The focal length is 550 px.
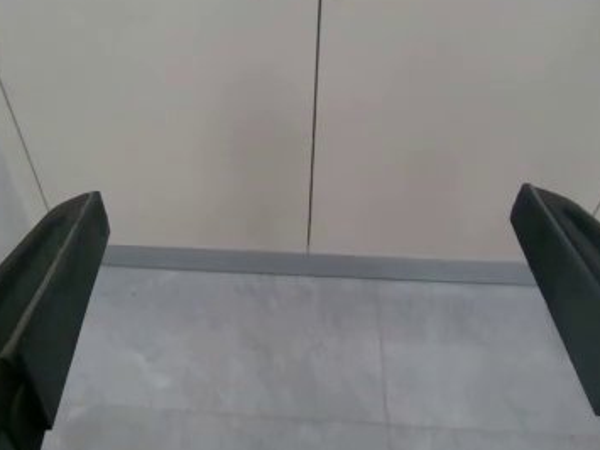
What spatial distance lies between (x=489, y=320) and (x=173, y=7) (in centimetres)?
68.7

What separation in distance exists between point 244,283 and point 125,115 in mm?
389

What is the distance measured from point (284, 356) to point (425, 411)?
22.5 centimetres

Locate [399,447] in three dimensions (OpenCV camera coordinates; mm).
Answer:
(137, 308, 763)

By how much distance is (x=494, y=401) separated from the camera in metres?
0.819

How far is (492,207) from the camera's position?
795 millimetres

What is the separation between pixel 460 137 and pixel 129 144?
0.433m

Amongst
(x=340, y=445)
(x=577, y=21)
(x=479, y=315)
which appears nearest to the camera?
(x=577, y=21)

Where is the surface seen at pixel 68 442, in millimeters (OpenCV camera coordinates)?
(-326, 305, 748)

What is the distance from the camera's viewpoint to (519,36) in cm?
61.2

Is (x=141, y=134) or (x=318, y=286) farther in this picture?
(x=318, y=286)

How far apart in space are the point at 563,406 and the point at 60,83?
0.829 meters

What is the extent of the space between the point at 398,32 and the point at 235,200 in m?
0.323

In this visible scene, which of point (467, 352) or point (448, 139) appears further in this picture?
point (467, 352)

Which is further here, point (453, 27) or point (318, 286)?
point (318, 286)

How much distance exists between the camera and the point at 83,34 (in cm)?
61.3

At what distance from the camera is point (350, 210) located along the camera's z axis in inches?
31.76

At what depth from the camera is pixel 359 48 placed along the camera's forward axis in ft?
2.048

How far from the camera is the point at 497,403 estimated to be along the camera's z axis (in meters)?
0.817

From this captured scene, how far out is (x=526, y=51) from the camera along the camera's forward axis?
62.5 centimetres

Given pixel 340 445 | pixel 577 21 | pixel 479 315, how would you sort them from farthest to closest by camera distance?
pixel 479 315
pixel 340 445
pixel 577 21

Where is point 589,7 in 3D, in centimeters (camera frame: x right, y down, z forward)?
(30.3, -22.9, 58.9)

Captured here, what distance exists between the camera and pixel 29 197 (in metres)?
0.787
